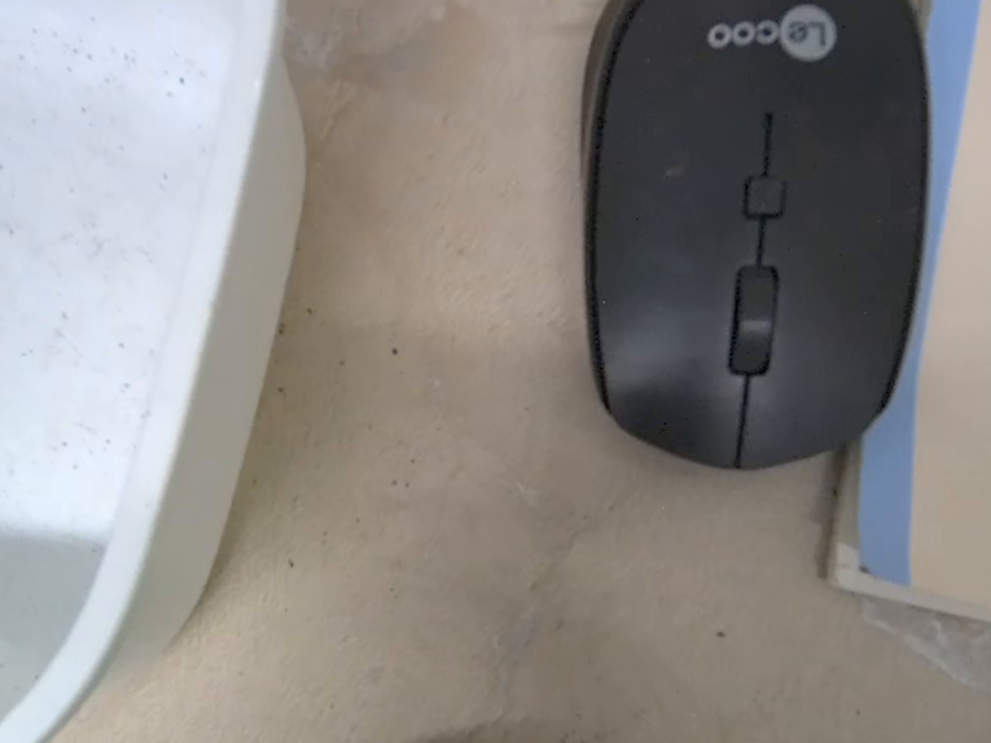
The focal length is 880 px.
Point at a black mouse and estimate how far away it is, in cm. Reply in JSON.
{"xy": [754, 66], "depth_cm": 15.0}
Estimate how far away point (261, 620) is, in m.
0.18
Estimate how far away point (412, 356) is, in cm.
18.5
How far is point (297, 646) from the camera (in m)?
0.18
